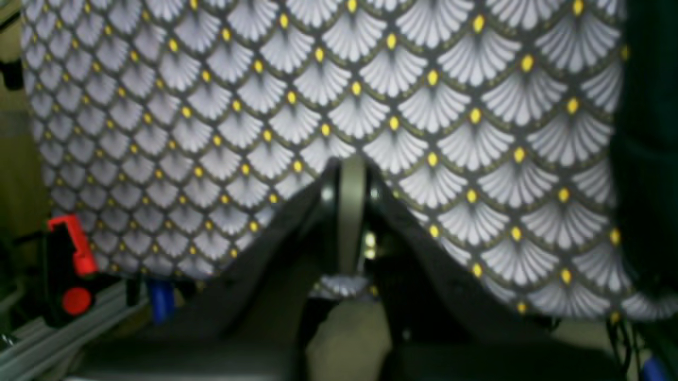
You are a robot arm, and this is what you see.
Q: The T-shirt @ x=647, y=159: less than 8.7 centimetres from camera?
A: nope
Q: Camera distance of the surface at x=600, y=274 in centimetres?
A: ~13.6 centimetres
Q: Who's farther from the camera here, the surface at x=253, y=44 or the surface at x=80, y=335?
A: the surface at x=80, y=335
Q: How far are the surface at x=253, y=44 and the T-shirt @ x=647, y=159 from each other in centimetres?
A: ~19.6 centimetres
